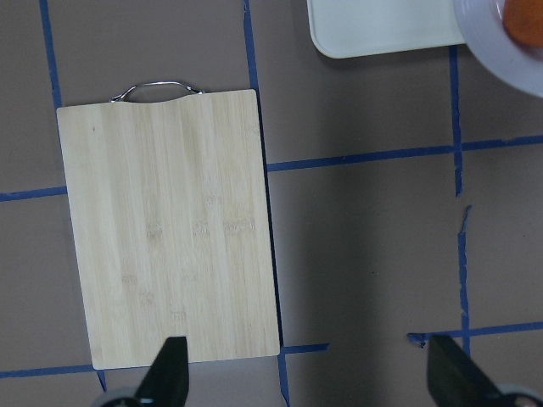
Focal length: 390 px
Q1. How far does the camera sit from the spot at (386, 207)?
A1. 48.8 cm

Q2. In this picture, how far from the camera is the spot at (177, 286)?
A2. 49.5 cm

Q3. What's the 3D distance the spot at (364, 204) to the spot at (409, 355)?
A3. 20.8 cm

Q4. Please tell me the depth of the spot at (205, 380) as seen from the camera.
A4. 51.7 cm

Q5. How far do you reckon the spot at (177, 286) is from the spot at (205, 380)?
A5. 13.4 cm

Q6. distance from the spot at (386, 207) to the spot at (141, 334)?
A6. 34.9 cm

